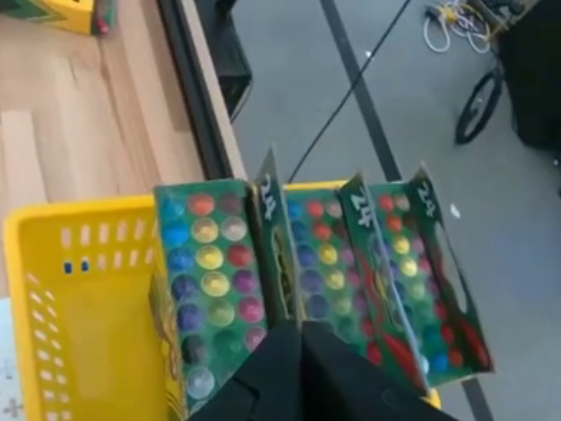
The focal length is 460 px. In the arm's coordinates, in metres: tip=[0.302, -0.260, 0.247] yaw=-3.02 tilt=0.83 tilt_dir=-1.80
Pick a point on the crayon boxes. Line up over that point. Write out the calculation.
Crayon boxes: pixel (286, 308)
Going straight down, the gripper lands at: (146, 417)
Gap right in the picture ≈ 0.002 m
Gap up in the picture ≈ 0.012 m
Picture right, in the arm's axes = (cos(yaw), sin(yaw)) = (cos(-3.02), sin(-3.02)) = (-0.993, -0.121)
Picture up, in the arm's axes = (-sin(yaw), cos(yaw)) = (0.121, -0.993)
Move = gap right · picture right + gap up · picture up = 0.002 · (-0.993, -0.121) + 0.012 · (0.121, -0.993) = (-0.001, -0.012) m
Target = tip + move = (0.302, -0.260) + (-0.001, -0.012) = (0.301, -0.272) m
Length of the move = √((-0.001)² + (-0.012)²) = 0.012 m
Lined up before the move (within 0.02 m)? 0.012 < 0.02, so yes
